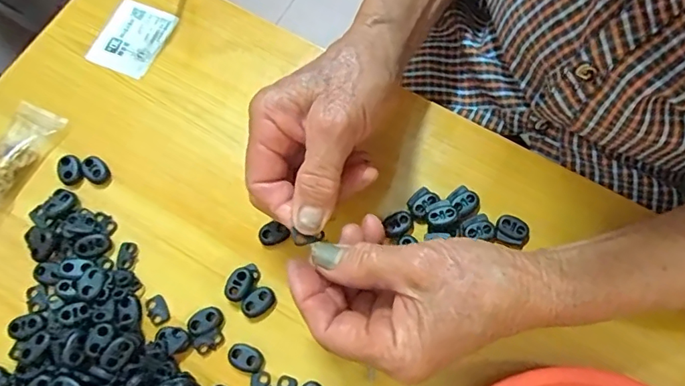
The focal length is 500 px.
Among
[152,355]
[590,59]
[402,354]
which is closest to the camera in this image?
[402,354]

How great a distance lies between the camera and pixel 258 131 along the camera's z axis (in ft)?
0.919

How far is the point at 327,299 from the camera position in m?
0.262

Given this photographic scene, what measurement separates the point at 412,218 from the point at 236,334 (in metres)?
0.134

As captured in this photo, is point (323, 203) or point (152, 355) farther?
point (152, 355)

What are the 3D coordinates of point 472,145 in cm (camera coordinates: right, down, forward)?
(9.3, -3.4, 34.9)

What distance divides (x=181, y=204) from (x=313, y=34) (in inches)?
28.48

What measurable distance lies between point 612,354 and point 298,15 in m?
0.868

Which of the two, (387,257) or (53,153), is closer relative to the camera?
(387,257)

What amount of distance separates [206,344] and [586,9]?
30.5 centimetres

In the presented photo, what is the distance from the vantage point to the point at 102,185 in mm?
365

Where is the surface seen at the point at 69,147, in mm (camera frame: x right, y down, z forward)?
(-189, -32, 374)

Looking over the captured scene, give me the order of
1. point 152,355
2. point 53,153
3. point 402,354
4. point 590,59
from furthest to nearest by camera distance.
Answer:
point 53,153
point 152,355
point 590,59
point 402,354

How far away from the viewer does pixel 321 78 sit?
27.5 cm

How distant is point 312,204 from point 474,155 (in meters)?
0.135

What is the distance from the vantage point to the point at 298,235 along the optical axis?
0.282 meters

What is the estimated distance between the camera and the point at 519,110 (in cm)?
34.8

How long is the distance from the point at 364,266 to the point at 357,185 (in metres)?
0.063

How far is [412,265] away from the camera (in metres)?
0.244

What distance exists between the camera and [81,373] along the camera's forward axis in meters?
0.316

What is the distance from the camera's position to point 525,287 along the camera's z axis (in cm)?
23.7

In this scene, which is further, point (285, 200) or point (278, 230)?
point (278, 230)

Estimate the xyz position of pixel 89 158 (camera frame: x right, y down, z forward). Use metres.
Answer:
(-0.174, -0.024, 0.368)
